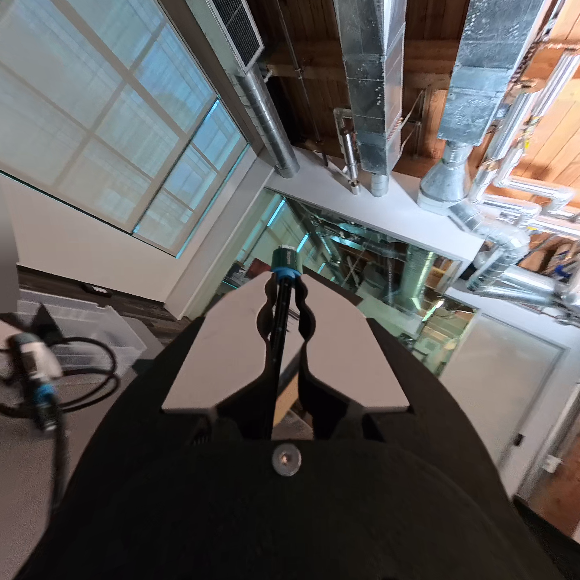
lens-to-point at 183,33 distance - 2.4 m
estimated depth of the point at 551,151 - 2.2 m
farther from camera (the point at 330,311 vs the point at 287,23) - the point at 287,23
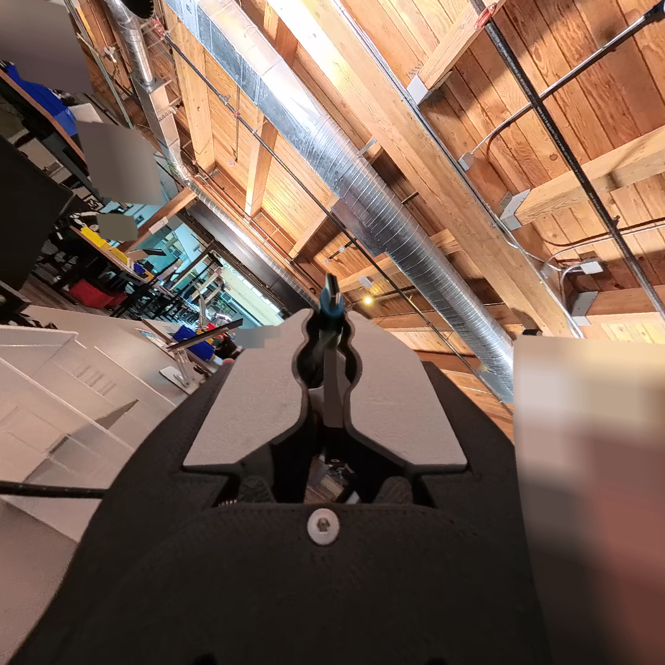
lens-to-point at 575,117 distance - 1.9 m
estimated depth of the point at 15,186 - 0.7 m
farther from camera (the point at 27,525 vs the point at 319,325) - the point at 27,525
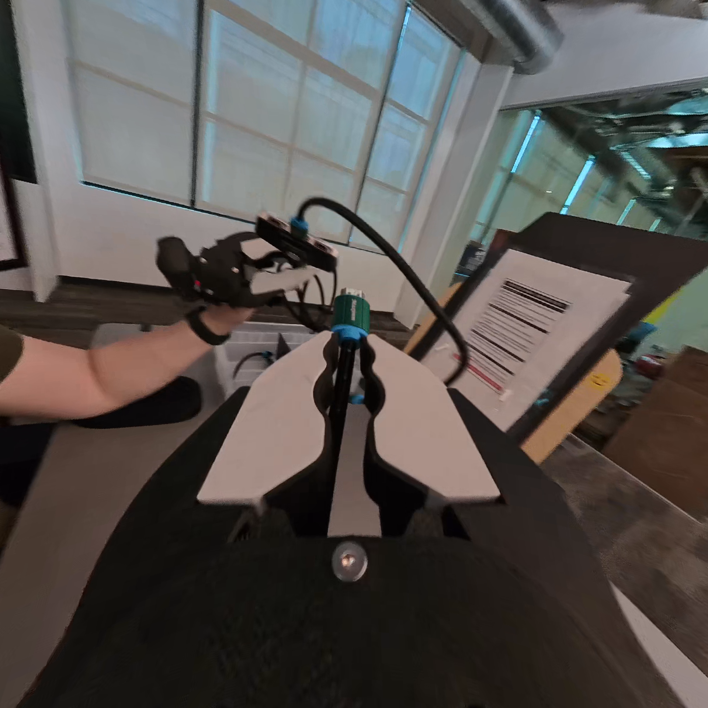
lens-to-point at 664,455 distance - 2.0 m
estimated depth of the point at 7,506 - 0.4 m
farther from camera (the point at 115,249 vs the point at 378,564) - the point at 115,249
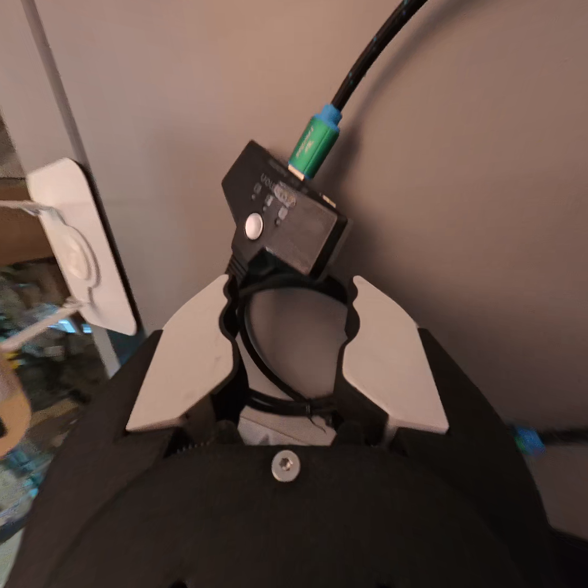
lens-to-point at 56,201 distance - 0.3 m
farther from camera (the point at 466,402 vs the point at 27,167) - the point at 27,167
